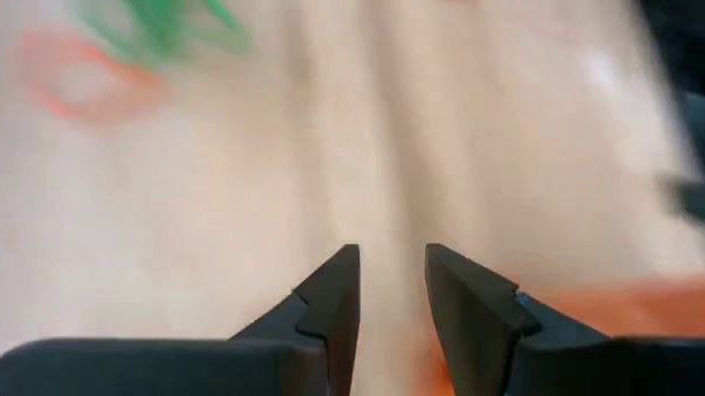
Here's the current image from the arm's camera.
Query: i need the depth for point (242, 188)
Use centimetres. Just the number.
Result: 20.1
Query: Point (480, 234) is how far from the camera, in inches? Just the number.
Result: 8.1
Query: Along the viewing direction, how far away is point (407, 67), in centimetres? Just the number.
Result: 22.5
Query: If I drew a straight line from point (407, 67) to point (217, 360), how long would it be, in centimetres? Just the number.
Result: 21.7
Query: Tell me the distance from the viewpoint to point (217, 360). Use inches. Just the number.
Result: 1.4
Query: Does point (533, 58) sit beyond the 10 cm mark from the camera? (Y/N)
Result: Y
